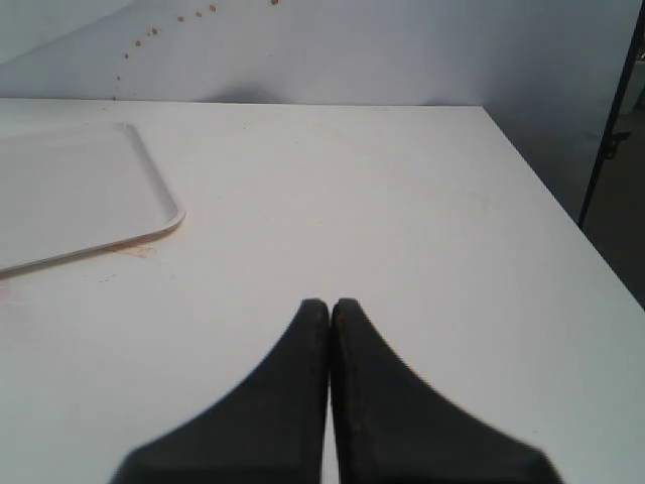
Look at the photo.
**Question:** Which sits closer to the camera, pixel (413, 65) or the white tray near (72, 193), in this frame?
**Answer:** The white tray near (72, 193)

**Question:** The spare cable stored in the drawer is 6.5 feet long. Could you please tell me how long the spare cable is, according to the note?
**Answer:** 6.5 feet

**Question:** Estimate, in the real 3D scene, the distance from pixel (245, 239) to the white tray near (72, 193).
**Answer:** 19.4 cm

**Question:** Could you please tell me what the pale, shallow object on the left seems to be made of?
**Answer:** It looks like plastic.

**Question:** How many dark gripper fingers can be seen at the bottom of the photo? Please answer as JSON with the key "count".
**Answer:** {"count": 2}

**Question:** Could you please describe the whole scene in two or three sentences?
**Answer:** A mostly bare white tabletop fills the view, with a pale, shallow tray-like object resting on it at the left. Pale walls or panels stand behind and to the right, and a row of small brownish spots runs across the upper left of the back one. Two dark gripper fingers reach in from the bottom edge.

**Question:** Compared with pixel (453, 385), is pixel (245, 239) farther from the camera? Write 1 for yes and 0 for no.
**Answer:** 1

